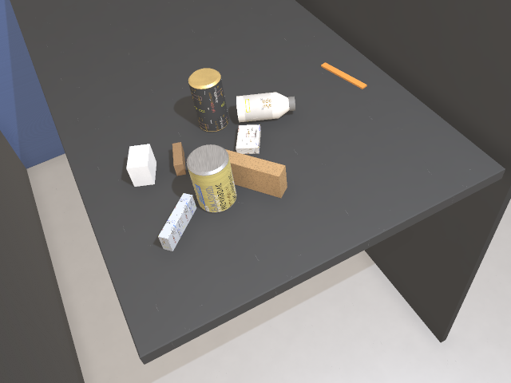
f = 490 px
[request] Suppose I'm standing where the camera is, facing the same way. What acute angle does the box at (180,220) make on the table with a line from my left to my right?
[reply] around 70°
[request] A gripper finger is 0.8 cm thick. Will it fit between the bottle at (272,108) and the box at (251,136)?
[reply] yes
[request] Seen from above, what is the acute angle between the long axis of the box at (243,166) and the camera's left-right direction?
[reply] around 25°
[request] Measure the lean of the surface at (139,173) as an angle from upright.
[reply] around 0°
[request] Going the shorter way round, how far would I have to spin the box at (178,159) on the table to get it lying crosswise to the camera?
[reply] around 81°
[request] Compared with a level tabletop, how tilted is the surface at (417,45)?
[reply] around 90°
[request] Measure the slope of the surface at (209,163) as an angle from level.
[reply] around 0°
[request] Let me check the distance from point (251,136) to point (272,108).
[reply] around 7.6 cm
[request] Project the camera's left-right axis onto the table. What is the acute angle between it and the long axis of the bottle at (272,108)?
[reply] around 2°
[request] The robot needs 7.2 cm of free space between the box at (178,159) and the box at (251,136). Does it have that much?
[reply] yes
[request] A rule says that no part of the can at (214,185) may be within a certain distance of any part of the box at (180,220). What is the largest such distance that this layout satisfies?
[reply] around 0.7 cm
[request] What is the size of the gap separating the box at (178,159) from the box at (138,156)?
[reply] around 4.0 cm
